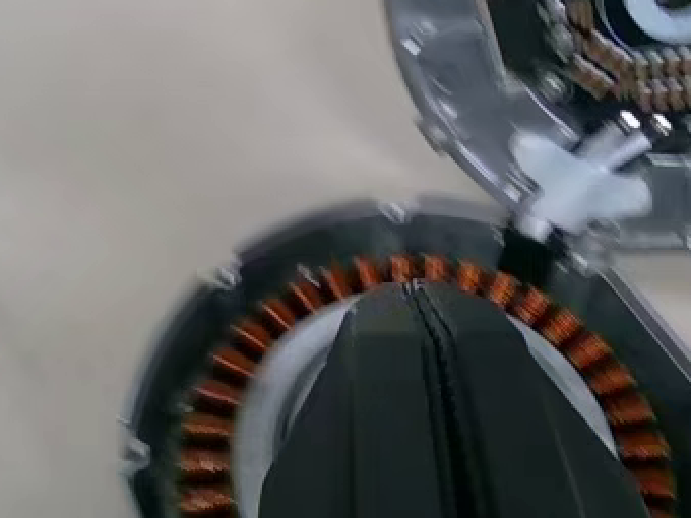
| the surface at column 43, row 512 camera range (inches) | 6 |
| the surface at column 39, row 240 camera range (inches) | 7 |
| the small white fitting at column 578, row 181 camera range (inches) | 5 |
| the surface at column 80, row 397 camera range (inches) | 6 |
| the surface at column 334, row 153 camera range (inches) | 8 |
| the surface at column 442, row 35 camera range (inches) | 5 |
